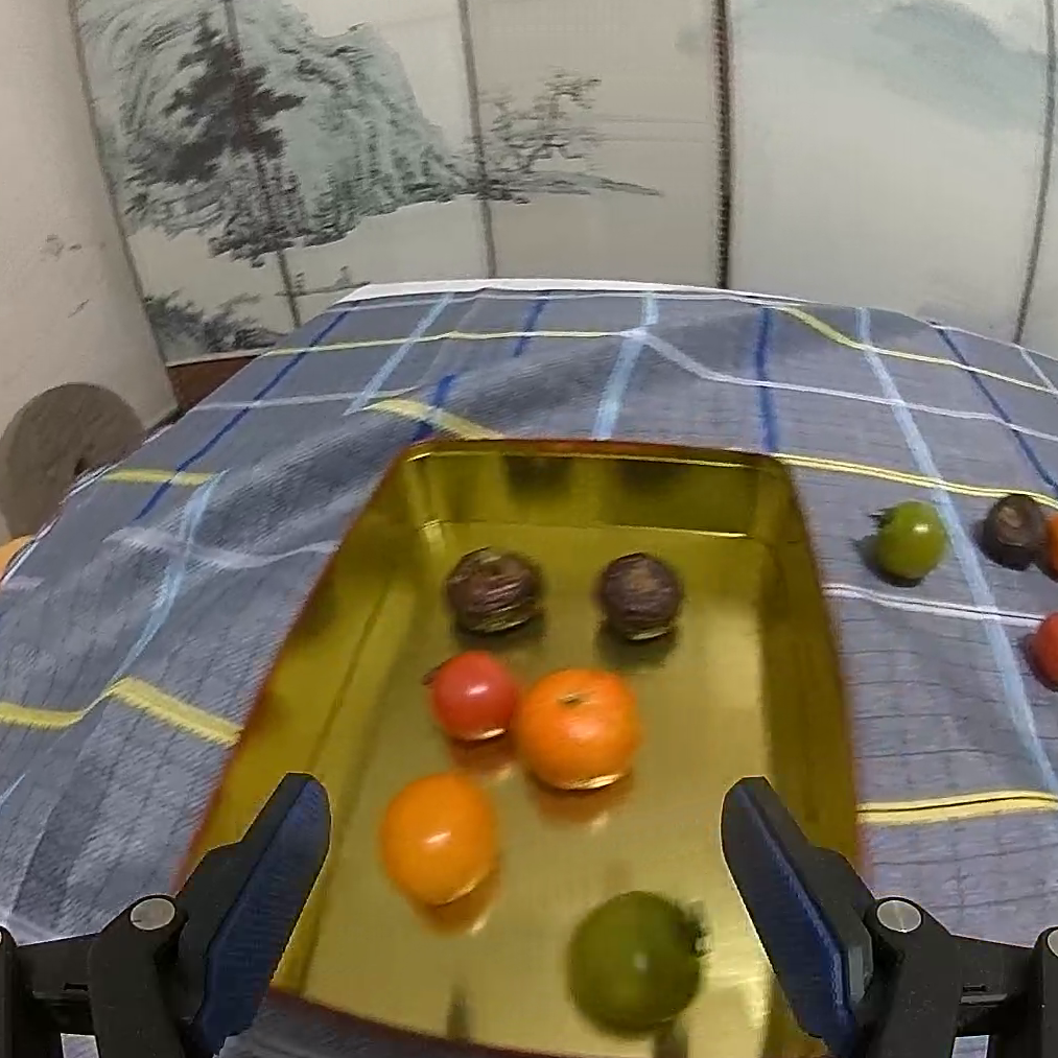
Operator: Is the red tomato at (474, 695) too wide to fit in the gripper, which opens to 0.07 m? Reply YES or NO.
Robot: NO.
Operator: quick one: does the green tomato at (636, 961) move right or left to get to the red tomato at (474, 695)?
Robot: Left.
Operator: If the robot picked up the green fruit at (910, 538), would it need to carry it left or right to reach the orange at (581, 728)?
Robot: Left.
